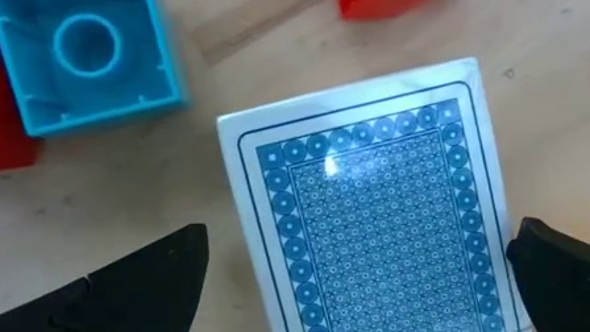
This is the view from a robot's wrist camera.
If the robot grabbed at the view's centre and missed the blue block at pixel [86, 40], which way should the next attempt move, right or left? Left
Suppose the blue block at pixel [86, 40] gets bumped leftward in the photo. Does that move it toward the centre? No
